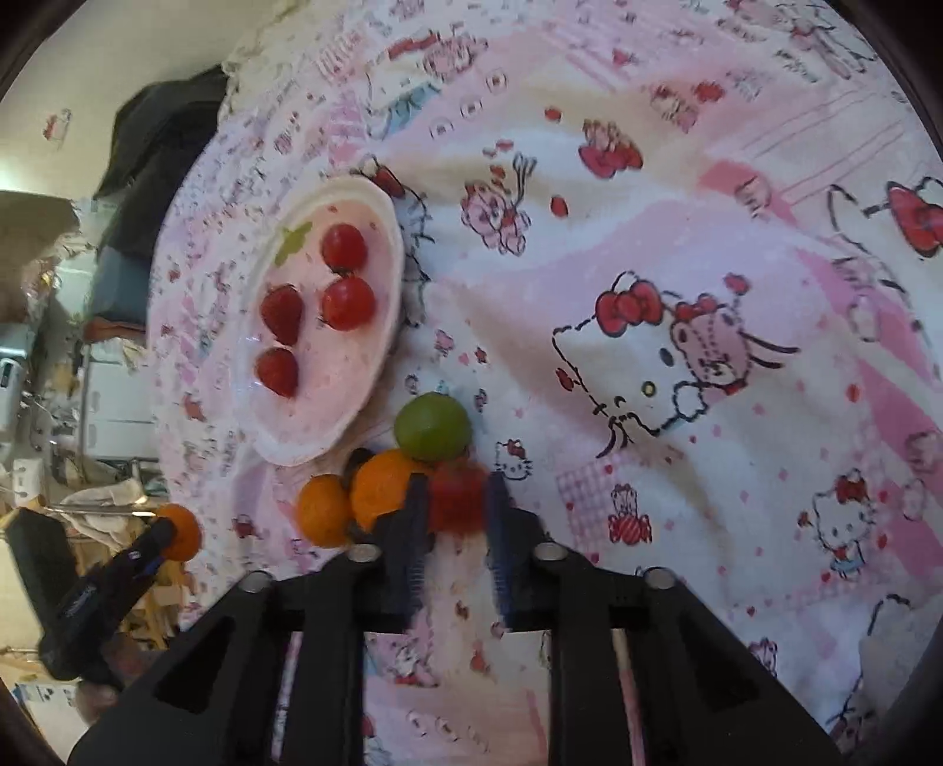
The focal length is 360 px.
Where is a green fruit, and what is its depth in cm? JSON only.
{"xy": [434, 426], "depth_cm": 15.0}
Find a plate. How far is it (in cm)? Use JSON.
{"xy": [339, 365], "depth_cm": 22.6}
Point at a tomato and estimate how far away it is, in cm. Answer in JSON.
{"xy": [348, 304], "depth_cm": 19.8}
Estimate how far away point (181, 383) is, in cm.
35.2
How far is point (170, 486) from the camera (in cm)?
38.8
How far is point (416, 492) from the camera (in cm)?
10.7
